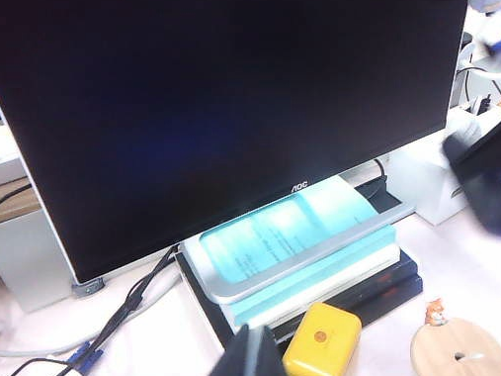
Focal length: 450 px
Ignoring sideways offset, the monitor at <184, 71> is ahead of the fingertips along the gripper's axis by 12.9 inches.
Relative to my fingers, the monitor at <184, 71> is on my left.
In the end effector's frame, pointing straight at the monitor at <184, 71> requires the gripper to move down.
